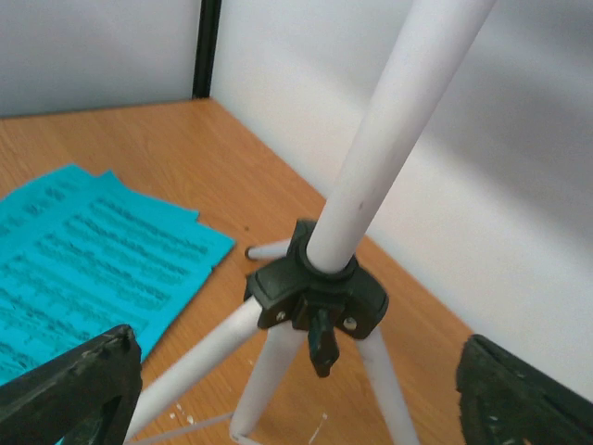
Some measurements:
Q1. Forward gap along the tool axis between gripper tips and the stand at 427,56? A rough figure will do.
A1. approximately 8 cm

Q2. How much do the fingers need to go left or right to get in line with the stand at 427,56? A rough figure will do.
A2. right by 5 cm

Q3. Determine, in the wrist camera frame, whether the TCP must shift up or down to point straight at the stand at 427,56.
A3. up

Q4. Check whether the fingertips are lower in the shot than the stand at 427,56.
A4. yes

